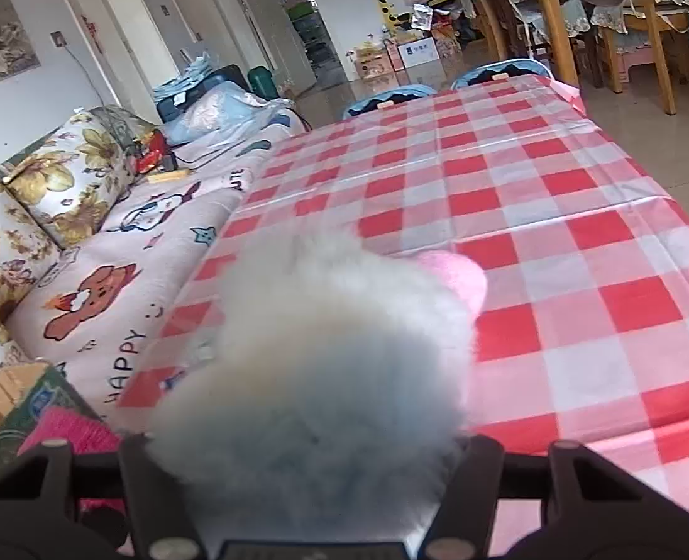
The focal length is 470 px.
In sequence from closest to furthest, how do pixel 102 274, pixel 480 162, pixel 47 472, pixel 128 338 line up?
1. pixel 47 472
2. pixel 480 162
3. pixel 128 338
4. pixel 102 274

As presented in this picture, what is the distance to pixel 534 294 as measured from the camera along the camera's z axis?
342mm

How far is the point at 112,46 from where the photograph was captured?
250.2 cm

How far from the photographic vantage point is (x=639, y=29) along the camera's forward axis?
1.394 metres

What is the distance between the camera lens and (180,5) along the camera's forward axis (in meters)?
3.179

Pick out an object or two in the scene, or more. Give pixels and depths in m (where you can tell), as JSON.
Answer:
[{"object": "fluffy white-and-blue plush", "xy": [316, 365]}, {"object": "sofa", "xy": [21, 253], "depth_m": 1.039}]

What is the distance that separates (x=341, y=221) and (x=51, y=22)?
2.100 meters

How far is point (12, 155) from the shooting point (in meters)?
1.365

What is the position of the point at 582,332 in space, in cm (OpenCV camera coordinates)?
(16.4, 3.4, 29.3)

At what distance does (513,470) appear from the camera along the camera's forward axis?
0.274ft

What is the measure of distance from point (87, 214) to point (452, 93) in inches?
44.43

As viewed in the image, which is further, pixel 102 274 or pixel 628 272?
pixel 102 274

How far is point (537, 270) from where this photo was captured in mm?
363

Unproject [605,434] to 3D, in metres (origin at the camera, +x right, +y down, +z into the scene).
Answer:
(0.148, 0.084, 0.225)

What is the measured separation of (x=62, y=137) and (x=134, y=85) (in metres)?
1.608

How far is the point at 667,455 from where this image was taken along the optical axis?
0.196m

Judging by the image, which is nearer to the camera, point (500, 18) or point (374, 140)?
point (374, 140)

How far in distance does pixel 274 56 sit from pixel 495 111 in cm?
410.2
